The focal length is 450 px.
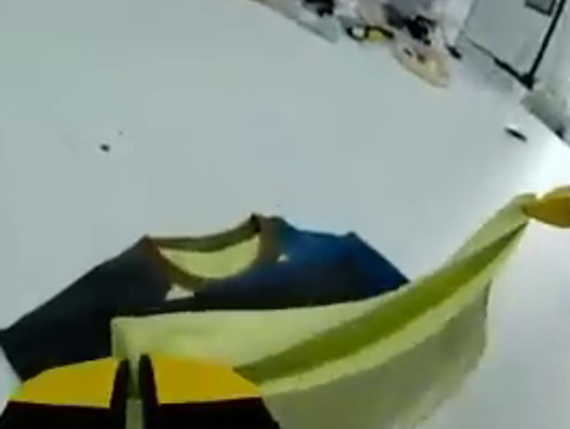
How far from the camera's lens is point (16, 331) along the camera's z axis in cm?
24.5

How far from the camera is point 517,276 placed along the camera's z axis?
0.611 metres

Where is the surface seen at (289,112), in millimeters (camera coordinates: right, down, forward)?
(9, -150, 666)

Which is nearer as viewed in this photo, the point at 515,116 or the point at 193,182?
the point at 193,182

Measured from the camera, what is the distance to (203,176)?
0.462m

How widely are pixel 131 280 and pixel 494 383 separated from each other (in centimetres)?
38.3

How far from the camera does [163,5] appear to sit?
830mm

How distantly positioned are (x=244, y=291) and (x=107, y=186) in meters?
0.156

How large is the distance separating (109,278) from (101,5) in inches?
24.41

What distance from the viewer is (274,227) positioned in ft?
1.435

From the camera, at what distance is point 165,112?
1.708ft

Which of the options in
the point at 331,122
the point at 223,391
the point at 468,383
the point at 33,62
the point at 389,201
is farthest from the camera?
the point at 331,122

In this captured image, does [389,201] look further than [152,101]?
Yes

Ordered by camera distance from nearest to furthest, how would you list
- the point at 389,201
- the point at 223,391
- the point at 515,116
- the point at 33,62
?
the point at 223,391 < the point at 33,62 < the point at 389,201 < the point at 515,116

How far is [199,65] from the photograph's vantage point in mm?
665

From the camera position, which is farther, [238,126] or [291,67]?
[291,67]

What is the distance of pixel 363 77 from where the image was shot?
970 mm

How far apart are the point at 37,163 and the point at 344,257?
306mm

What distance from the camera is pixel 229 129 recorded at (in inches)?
21.74

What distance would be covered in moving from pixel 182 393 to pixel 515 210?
0.347m

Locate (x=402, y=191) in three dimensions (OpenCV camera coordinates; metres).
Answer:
(0.168, -0.029, 0.630)

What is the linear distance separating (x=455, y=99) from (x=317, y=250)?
97.7 centimetres

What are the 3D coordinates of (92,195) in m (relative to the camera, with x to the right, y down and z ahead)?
(-0.167, -0.015, 0.370)
